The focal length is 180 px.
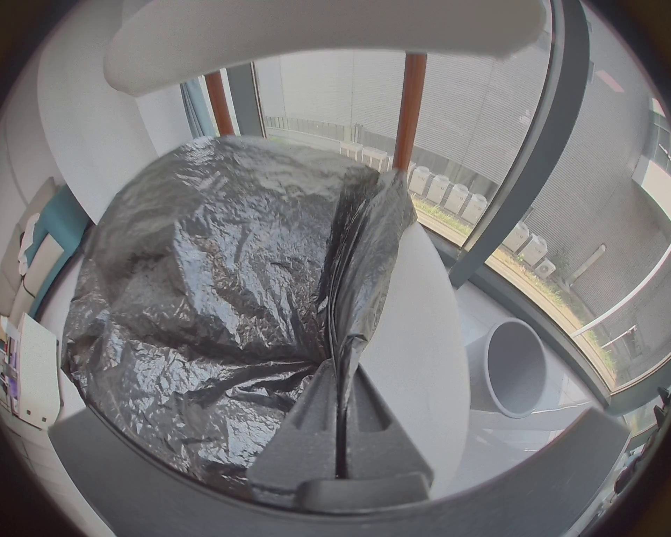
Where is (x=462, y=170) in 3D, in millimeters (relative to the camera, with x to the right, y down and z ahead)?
(417, -322, 476)

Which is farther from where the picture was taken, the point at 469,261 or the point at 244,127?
the point at 244,127

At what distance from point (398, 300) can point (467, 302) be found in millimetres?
634

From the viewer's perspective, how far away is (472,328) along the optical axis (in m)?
0.518

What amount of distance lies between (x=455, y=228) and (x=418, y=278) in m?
0.651

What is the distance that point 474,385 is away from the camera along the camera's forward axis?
266mm

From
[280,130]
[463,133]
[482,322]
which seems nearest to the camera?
[463,133]

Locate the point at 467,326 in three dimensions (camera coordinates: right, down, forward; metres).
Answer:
(0.458, 0.200, 0.524)

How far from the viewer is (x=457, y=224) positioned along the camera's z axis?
0.608 metres

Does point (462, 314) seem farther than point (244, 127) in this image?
No

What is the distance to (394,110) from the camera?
48.1 centimetres

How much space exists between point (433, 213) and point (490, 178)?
0.851 ft

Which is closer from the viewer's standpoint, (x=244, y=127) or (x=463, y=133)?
(x=463, y=133)

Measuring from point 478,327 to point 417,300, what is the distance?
0.616 meters

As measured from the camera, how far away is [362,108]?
1.787ft

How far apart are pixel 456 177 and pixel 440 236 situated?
0.818 ft

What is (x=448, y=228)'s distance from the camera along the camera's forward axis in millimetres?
645

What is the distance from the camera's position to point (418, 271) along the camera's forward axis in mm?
149

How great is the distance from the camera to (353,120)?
0.600m

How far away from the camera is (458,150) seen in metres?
0.441

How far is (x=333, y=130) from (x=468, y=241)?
28.77 inches

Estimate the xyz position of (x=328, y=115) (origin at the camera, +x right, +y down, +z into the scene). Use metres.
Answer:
(-0.028, -0.666, 0.646)

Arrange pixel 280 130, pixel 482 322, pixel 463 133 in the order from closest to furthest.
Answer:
pixel 463 133 < pixel 482 322 < pixel 280 130
